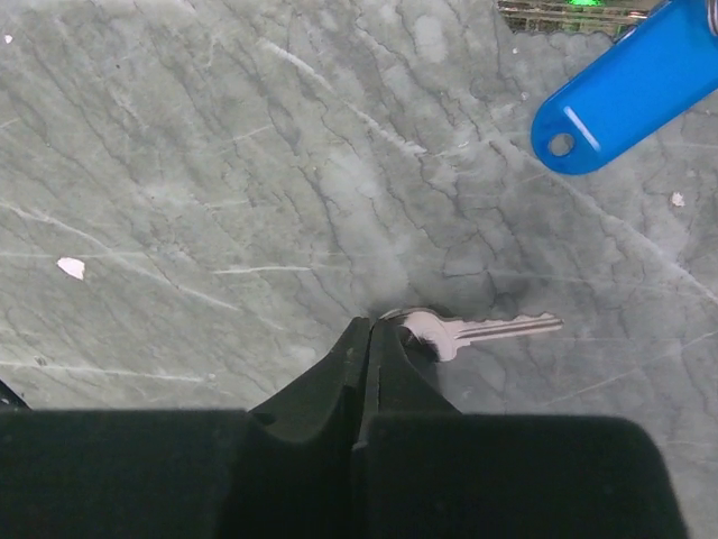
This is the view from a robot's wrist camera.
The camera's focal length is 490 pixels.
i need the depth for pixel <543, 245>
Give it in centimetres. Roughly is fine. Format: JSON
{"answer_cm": 13}
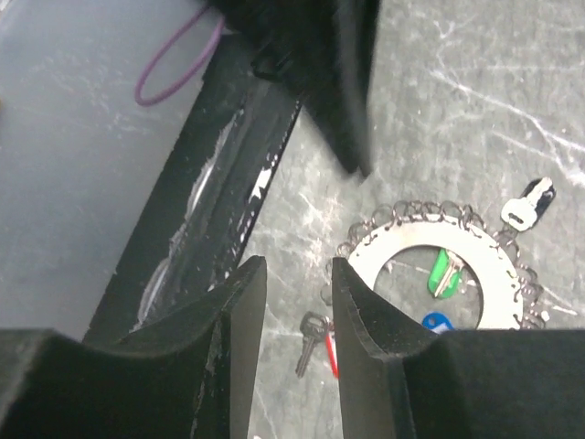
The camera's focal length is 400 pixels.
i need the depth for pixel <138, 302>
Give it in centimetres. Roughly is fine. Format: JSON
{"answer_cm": 38}
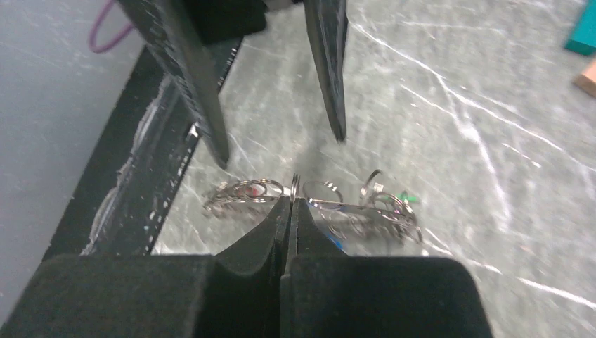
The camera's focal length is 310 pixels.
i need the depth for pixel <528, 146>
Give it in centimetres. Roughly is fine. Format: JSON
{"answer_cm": 28}
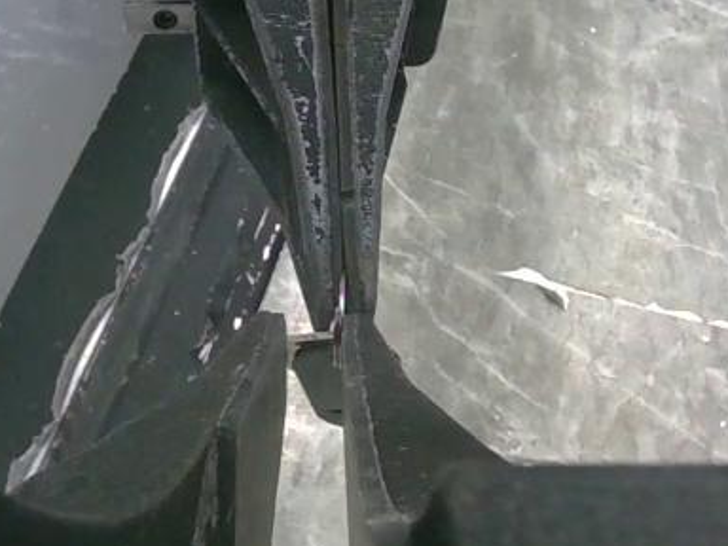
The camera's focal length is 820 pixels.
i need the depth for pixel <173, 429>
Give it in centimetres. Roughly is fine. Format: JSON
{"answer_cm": 9}
